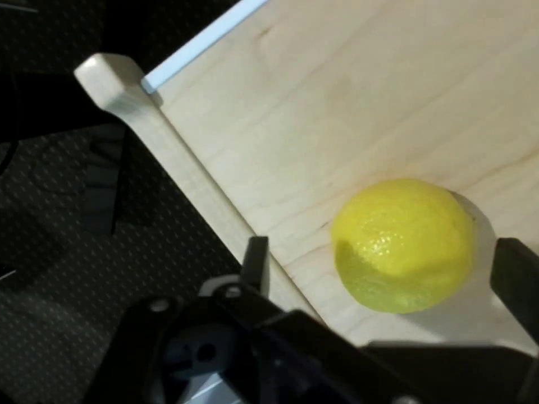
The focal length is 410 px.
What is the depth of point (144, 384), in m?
0.082
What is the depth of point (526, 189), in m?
0.241
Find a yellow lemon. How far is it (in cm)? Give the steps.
Pixel: (402, 229)
Edges: (334, 255), (473, 235)
Span in pixels = √((473 − 334)² + (255 − 235)²) = 140 px
Physical span ≈ 6.9 cm
Depth = focal length × physical span / span in pixels = 410 × 6.9 / 140 = 20.2 cm
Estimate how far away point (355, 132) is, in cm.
23.1
